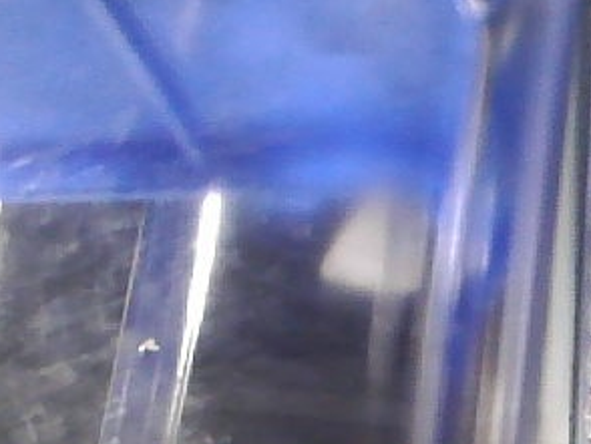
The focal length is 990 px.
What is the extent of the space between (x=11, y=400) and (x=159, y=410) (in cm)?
4.0

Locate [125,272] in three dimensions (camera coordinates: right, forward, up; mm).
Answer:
(-46, 267, -14)

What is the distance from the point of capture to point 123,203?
0.889 ft

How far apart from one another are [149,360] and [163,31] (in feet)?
0.317

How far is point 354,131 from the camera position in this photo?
24.3 centimetres

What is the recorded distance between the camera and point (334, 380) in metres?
0.254

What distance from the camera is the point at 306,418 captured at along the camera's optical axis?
9.92 inches

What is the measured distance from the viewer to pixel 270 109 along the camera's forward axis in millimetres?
232

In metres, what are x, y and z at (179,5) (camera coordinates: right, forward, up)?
(-0.022, 0.190, 0.041)

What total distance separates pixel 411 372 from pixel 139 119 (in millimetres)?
92

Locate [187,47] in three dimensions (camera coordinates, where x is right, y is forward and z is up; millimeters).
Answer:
(-22, 205, 36)

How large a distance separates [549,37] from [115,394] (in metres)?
0.149

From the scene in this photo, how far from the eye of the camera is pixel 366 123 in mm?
237

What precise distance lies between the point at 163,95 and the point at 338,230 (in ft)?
0.207

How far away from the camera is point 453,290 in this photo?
0.809 feet

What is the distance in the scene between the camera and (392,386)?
0.817 ft

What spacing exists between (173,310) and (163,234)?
0.070ft

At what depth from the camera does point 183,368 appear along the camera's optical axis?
0.849 feet
